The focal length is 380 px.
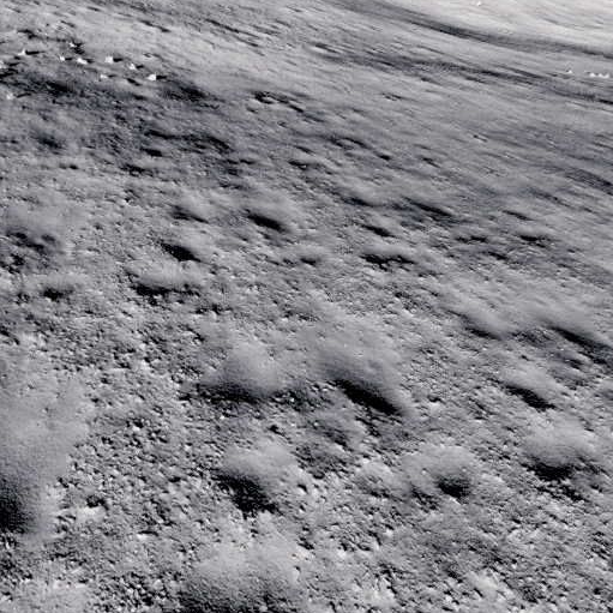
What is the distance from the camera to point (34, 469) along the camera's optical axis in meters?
3.83

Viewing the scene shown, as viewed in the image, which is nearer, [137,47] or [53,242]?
[53,242]

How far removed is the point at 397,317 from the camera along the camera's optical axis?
6.36 meters

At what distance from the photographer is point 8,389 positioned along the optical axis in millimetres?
4348

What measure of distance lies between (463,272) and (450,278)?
411 millimetres

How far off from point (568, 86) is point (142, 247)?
2819cm

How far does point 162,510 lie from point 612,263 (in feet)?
32.7

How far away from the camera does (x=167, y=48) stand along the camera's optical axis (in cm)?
1646

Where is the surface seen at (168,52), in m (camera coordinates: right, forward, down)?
(-6.16, 16.11, -11.36)

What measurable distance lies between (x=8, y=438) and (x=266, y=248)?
464 centimetres

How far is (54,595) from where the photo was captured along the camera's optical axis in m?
3.23

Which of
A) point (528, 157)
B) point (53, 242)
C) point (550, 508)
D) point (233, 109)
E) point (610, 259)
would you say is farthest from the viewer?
point (528, 157)

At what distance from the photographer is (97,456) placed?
4.03 meters

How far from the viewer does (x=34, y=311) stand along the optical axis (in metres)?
5.17

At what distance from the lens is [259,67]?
16476 millimetres

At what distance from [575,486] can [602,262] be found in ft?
19.8

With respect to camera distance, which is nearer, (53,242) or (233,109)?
(53,242)

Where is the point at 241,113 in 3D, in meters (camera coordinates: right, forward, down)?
(-2.12, 12.00, -6.30)

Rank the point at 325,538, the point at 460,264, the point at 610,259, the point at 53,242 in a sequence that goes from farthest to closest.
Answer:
the point at 610,259 > the point at 460,264 > the point at 53,242 > the point at 325,538

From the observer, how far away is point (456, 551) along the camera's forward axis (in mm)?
4068

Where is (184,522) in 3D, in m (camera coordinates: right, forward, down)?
(-1.19, 3.77, 2.06)

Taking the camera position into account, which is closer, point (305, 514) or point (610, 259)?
point (305, 514)

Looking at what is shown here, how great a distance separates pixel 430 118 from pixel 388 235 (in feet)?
30.3
